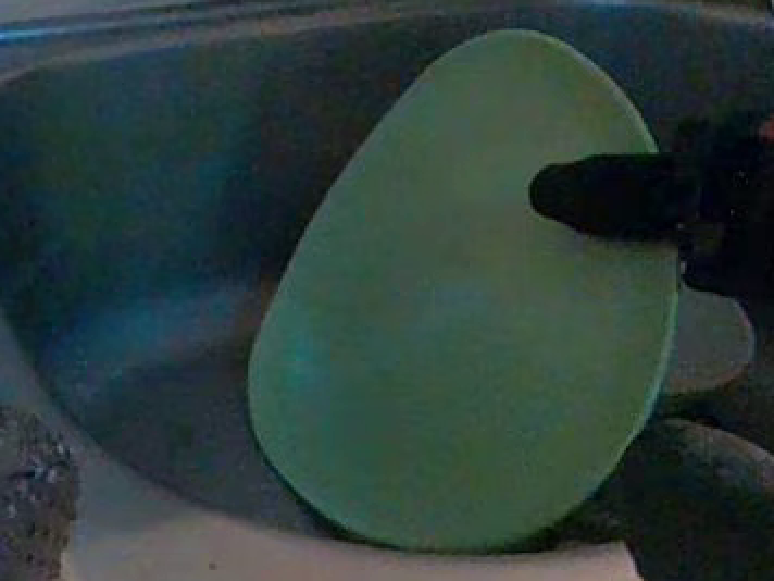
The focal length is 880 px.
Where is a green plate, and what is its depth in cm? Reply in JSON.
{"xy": [462, 353], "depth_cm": 37.3}
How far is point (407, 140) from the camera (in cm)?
40.5
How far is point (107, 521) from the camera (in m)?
0.182
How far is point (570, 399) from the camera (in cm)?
32.4
